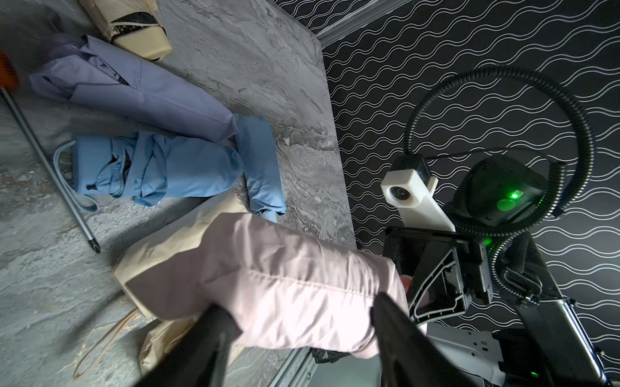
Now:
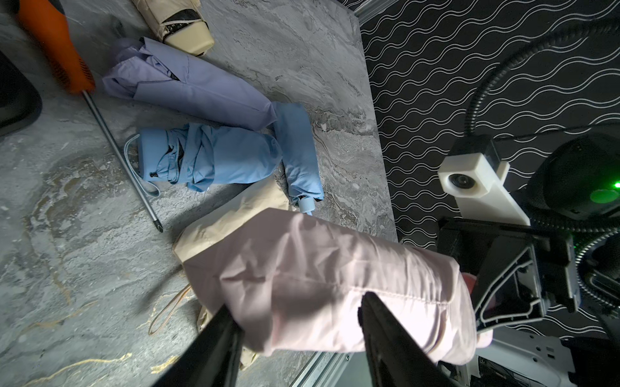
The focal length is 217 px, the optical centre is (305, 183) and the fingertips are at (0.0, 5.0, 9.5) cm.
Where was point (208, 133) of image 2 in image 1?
[161, 142]
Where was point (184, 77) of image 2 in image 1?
[135, 82]
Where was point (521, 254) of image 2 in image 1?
[446, 256]
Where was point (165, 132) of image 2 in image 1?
[108, 140]
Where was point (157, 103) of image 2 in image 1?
[100, 107]
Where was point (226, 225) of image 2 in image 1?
[178, 242]
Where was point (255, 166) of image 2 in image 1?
[214, 179]
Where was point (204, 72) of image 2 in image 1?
[159, 79]
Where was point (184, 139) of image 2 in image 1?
[132, 148]
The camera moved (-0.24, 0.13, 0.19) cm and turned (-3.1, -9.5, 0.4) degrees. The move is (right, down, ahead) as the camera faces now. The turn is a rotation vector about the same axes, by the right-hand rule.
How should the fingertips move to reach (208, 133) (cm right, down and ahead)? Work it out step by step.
In image 1: (161, 142)
Lens distortion: small
With the camera's turn undone = (161, 142) rotated by (3.1, 9.5, -0.4) degrees = (207, 135)
Disparity in y = 135 - 133 = 2 px, too small to triangulate
Depth: about 25.0 cm
Right of the camera: about -11.1 cm
Down from the camera: about -5.4 cm
From the fingertips = (right, down, depth) - fingertips = (-11.1, -5.4, 25.0) - (0.0, 5.0, 9.5) = (-11.1, -10.4, 15.5) cm
Between the fingers? no
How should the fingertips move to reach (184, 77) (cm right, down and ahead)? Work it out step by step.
In image 1: (135, 82)
Lens distortion: small
With the camera's turn undone = (135, 82) rotated by (3.1, 9.5, -0.4) degrees = (183, 80)
Disparity in y = 80 - 77 = 3 px, too small to triangulate
Depth: about 23.2 cm
Right of the camera: about -12.9 cm
Down from the camera: about -10.6 cm
From the fingertips = (right, down, depth) - fingertips = (-12.9, -10.6, 23.2) - (0.0, 5.0, 9.5) = (-12.9, -15.6, 13.7) cm
Between the fingers? no
